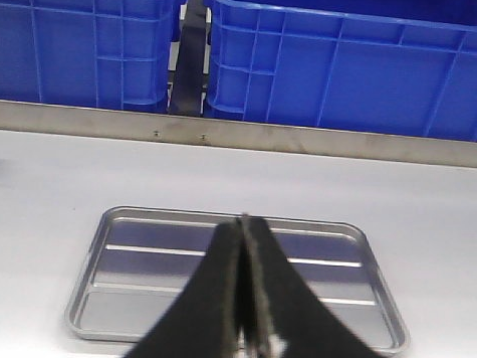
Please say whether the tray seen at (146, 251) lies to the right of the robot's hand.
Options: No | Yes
No
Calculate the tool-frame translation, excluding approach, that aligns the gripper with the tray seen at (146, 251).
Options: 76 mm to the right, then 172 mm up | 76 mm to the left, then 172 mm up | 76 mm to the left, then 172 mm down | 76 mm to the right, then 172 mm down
76 mm to the left, then 172 mm down
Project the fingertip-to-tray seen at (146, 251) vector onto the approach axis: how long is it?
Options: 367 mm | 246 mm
246 mm
